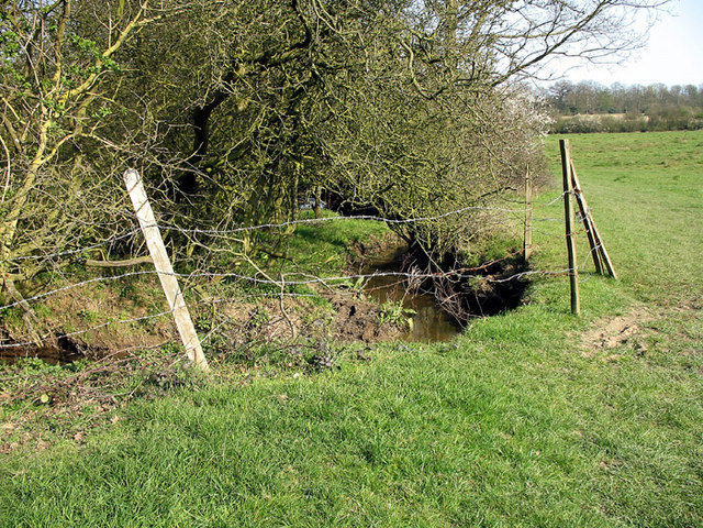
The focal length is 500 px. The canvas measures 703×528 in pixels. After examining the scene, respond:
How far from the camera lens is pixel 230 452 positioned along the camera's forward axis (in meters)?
3.45

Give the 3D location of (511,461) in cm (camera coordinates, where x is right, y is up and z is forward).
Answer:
(119, -147, 370)

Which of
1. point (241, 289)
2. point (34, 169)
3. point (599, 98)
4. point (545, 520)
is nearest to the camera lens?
point (545, 520)

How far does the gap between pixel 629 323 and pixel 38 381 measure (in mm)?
7535

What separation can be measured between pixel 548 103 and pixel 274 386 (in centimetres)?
2665

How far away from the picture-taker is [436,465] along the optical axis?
351 centimetres

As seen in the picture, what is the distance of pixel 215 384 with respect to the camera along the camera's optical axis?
461 centimetres

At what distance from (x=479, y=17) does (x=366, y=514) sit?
816 centimetres

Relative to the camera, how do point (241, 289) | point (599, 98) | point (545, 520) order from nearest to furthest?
point (545, 520), point (241, 289), point (599, 98)

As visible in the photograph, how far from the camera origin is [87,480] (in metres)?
3.13

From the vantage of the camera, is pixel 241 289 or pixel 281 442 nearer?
pixel 281 442

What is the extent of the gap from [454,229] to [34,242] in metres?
6.67

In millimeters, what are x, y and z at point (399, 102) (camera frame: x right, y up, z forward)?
(746, 2512, 7758)

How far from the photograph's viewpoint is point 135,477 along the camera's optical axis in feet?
10.3

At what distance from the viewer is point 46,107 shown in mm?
5371

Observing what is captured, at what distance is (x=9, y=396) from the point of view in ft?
15.8

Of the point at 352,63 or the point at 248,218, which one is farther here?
the point at 248,218

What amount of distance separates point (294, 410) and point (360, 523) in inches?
48.9

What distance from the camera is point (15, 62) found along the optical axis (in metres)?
7.16

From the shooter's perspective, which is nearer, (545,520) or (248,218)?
(545,520)

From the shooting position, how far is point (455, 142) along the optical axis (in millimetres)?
8500

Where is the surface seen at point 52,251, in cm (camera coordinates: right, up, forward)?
(-364, 15, 605)

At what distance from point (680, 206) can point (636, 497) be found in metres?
18.4
